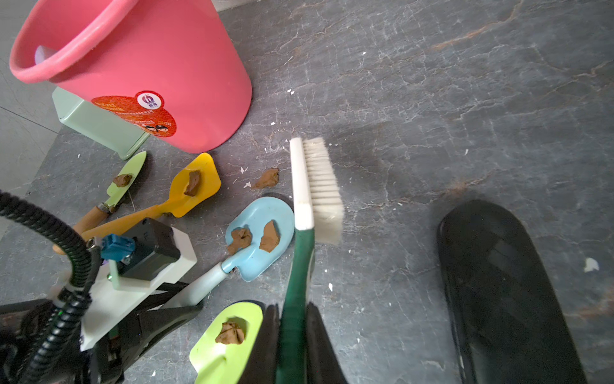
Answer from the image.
**Question:** Given 7.8 centimeters, is the spot at (483,290) nearer the camera than that? Write 1 for yes and 0 for no.
**Answer:** 0

**Question:** Quick check: how far is the spot at (210,196) from the spot at (269,196)?
**Answer:** 9.2 centimeters

**Question:** How far apart, point to point, are the spot at (327,247) and the spot at (483,290)?
**Answer:** 12.6 centimeters

**Question:** How far is the spot at (269,196) beyond the spot at (51,70) as seen from the camera?
**Answer:** 10.5 centimeters

**Question:** depth from camera for the spot at (360,220)
**Answer:** 22.6 centimeters

**Question:** The spot at (339,213) is how far from the camera?
**Answer:** 11.2 centimeters

